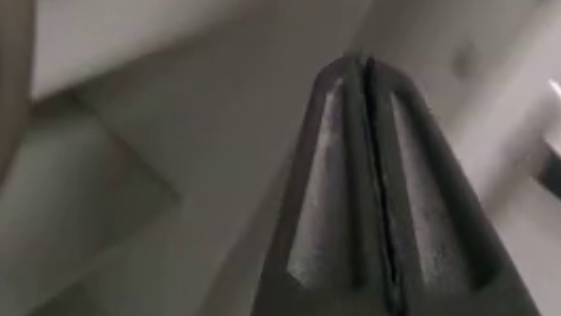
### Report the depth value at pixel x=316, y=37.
approximately 46.0 cm

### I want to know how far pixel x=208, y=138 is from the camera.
approximately 54.6 cm

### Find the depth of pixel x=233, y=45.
approximately 49.8 cm

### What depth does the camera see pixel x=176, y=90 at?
approximately 54.2 cm

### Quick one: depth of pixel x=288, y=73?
approximately 48.3 cm

